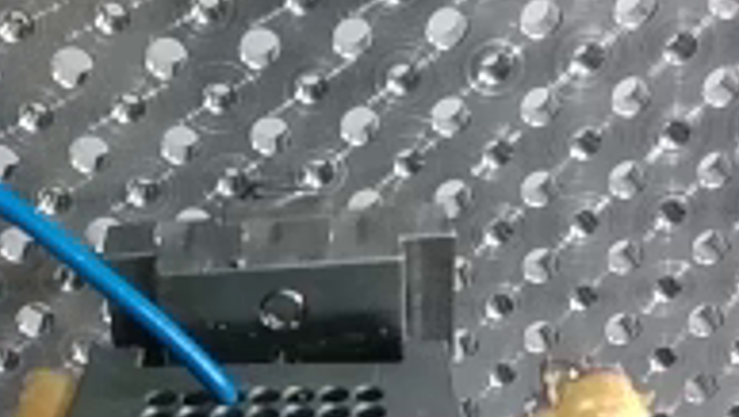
the spot at <518, 403> camera range: 29.4 cm
the spot at <645, 66> z distance from camera: 25.9 cm
camera-nearest of the spot at <227, 93> and the spot at <495, 380>: the spot at <227, 93>
the spot at <469, 307> depth value: 28.0 cm
estimated 3D distance, the spot at <518, 403> to the spot at <227, 93>: 11.1 cm
depth reading for the spot at <541, 143>: 26.4 cm
